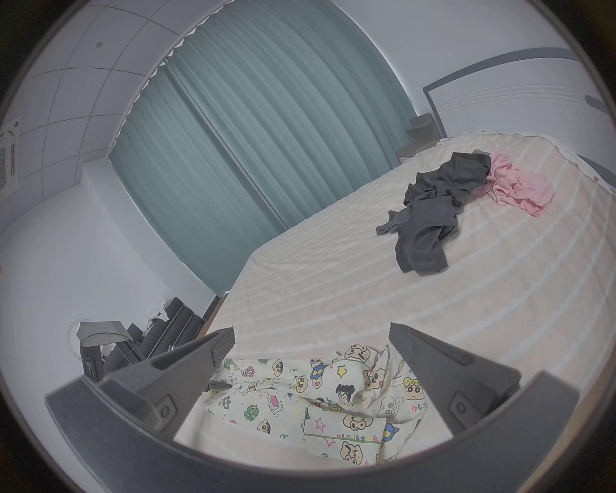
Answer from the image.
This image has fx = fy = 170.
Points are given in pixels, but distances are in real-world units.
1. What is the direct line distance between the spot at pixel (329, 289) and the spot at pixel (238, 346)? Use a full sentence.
The 3D distance between the spot at pixel (329, 289) and the spot at pixel (238, 346) comes to 418 mm.
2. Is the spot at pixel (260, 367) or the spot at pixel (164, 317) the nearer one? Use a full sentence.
Comparing the spot at pixel (260, 367) and the spot at pixel (164, 317), the smaller distance from the camera belongs to the spot at pixel (260, 367).
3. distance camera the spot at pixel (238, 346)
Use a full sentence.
In camera coordinates, the spot at pixel (238, 346) has a depth of 551 mm.
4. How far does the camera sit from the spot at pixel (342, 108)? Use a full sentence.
Relative to the camera, the spot at pixel (342, 108) sits at a depth of 1168 mm.
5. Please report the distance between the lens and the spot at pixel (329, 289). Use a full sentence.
From the viewpoint of this photo, the spot at pixel (329, 289) is 535 mm away.
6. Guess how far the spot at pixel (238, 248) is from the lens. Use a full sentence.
From the viewpoint of this photo, the spot at pixel (238, 248) is 1942 mm away.
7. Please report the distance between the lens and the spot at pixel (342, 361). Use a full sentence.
In this image, the depth of the spot at pixel (342, 361) is roughly 276 mm.
